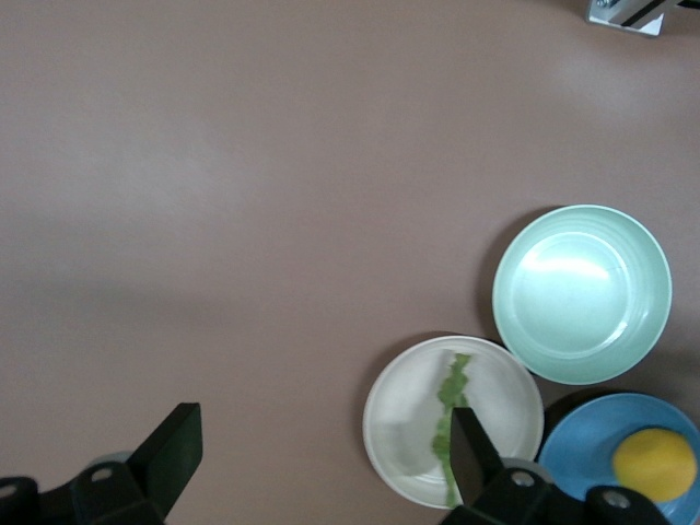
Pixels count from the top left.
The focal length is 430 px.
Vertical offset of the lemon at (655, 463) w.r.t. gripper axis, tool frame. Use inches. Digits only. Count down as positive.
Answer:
6.5
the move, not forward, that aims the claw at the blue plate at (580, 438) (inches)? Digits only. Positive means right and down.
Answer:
(10.5, 6.2)
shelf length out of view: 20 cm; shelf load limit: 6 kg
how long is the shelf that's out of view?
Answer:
20 cm
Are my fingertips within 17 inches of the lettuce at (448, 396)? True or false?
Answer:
True.
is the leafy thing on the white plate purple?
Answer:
no, it's green
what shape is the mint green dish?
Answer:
round
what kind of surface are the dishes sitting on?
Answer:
they're on a plain, smooth pinkish-brown surface.
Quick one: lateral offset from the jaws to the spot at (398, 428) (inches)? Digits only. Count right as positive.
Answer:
2.4
